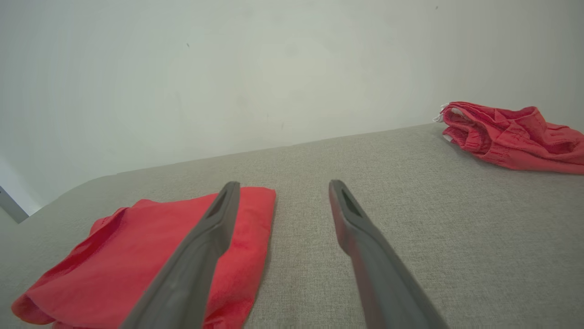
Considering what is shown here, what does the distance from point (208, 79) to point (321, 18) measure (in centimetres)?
31.4

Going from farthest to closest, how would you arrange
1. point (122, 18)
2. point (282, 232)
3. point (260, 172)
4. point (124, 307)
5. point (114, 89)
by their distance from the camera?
point (114, 89)
point (122, 18)
point (260, 172)
point (282, 232)
point (124, 307)

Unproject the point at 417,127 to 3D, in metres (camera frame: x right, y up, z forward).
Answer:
(0.241, 0.105, 0.433)

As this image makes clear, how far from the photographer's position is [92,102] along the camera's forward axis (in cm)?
64.1

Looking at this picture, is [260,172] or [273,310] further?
[260,172]

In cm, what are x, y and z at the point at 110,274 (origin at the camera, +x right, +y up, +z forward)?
(-15.7, -8.0, 18.7)

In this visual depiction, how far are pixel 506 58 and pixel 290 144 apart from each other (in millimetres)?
548

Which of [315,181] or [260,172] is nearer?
[315,181]

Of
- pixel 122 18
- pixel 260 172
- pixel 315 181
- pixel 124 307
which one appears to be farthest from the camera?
pixel 122 18

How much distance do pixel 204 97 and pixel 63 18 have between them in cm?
40.4

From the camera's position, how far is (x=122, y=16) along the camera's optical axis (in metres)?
0.52

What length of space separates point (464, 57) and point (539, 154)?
38.6 centimetres

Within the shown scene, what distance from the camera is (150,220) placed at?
0.25 m

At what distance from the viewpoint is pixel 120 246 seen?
226 millimetres

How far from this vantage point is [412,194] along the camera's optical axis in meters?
0.25

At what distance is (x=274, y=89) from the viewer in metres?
0.58

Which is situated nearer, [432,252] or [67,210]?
[432,252]

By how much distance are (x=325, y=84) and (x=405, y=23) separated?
0.21 meters

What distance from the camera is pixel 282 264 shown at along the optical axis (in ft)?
0.68

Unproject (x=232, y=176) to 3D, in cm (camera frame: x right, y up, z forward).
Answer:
(-9.9, 1.0, 37.1)

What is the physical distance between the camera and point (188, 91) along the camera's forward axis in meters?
0.60

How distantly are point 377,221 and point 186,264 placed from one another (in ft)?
0.66

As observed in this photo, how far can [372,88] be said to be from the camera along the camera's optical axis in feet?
1.82
